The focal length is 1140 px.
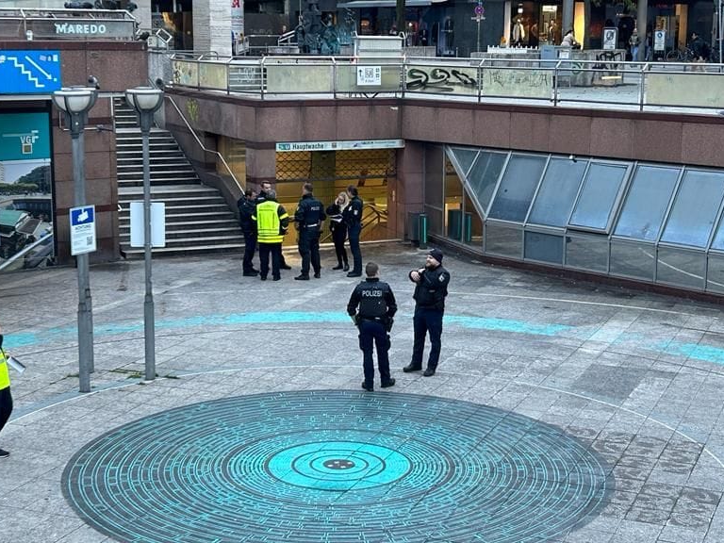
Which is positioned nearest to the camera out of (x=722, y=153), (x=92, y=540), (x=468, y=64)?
(x=92, y=540)

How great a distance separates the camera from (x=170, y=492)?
11944 mm

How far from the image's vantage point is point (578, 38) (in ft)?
192

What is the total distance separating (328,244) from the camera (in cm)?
2678

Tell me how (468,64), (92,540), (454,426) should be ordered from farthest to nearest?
1. (468,64)
2. (454,426)
3. (92,540)

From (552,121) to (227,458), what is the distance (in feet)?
41.3

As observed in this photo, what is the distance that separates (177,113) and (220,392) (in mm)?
15465

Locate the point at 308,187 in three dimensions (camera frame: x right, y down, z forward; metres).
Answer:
(-1.05, -1.67, 22.58)

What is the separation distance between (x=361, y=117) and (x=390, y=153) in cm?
144

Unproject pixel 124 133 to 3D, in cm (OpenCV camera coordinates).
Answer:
(-608, -354, 2929)

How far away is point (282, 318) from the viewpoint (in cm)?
1952

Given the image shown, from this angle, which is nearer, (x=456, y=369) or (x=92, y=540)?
(x=92, y=540)

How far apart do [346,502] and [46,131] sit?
46.5 ft

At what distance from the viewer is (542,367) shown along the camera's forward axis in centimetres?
1659

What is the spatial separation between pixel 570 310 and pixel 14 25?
38.3ft

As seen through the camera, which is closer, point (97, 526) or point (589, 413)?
point (97, 526)

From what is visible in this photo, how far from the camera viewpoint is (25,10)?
22.4 meters

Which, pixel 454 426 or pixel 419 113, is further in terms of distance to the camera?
pixel 419 113

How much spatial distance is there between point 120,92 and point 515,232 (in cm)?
849

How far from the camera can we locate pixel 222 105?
2606cm

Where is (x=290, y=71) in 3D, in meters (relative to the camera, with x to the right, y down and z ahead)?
(-1.57, -4.41, 25.16)

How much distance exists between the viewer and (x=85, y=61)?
2235 cm

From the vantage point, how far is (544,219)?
23.3 metres
